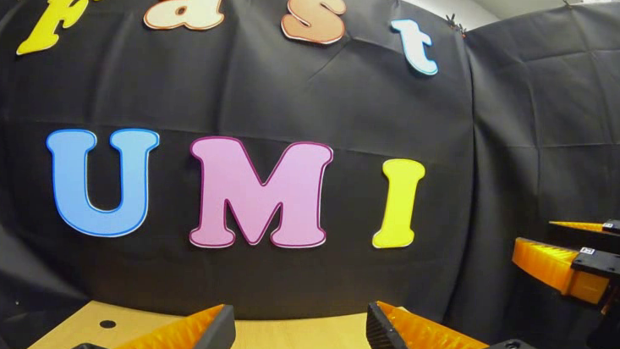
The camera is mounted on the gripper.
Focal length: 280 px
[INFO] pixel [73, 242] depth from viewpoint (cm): 56.0
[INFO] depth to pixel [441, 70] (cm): 83.6
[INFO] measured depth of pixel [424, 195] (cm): 81.3
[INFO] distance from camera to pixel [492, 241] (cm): 77.8
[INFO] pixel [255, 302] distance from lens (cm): 69.6
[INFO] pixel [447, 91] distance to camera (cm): 83.7
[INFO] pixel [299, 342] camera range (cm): 61.4
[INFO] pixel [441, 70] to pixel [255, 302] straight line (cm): 107.3
